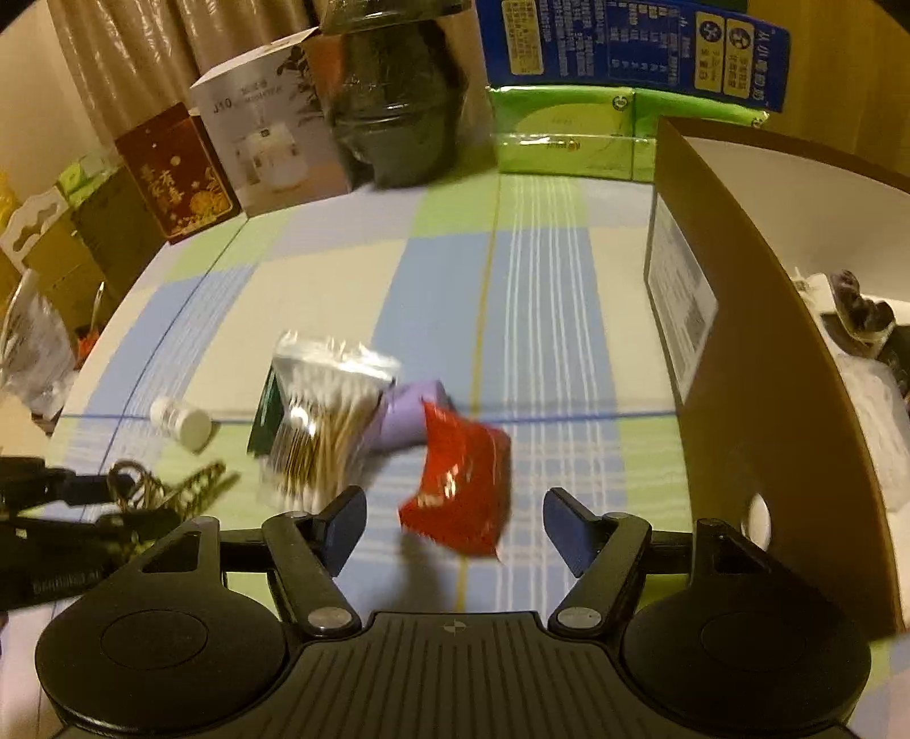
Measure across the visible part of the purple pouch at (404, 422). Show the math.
True size ≈ 3.1 cm
Edges: (396, 385), (410, 446)
Size in the image = √((410 − 396)² + (446 − 385)²) = 63 px
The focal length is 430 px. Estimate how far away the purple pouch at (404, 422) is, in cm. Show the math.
Distance from the camera = focal length × true size ÷ size in the image = 430 × 3.1 ÷ 63 = 21.2 cm
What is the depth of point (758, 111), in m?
0.23
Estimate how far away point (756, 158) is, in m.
0.17
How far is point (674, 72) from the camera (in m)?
0.24
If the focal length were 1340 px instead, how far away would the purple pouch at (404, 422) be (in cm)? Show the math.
Distance from the camera = focal length × true size ÷ size in the image = 1340 × 3.1 ÷ 63 = 65.9 cm
